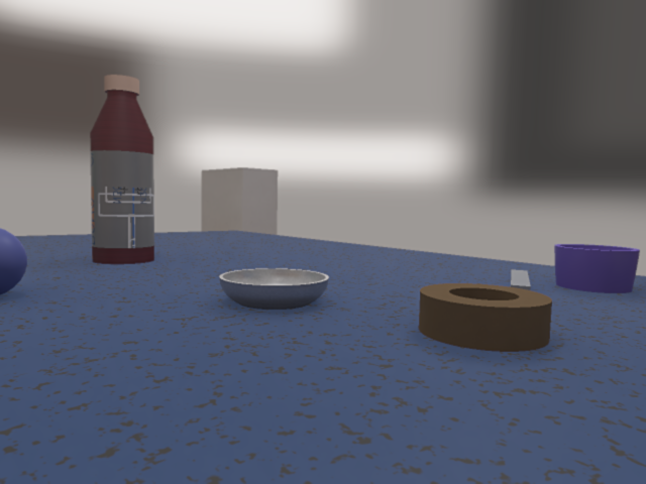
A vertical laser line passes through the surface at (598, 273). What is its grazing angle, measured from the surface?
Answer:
6°
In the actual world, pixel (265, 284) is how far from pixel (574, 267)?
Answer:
23.7 cm
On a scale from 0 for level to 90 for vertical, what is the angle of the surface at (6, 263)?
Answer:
89°
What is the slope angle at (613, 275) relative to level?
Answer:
84°
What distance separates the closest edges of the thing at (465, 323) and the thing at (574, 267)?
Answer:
13.6 cm
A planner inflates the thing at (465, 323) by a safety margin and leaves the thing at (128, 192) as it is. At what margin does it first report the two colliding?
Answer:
29.9 cm
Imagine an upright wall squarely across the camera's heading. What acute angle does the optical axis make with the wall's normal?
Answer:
5°
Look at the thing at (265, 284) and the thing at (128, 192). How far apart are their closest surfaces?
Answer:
17.8 cm
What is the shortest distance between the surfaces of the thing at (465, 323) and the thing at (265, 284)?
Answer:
6.0 cm
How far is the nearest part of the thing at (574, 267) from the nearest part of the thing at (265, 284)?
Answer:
19.1 cm
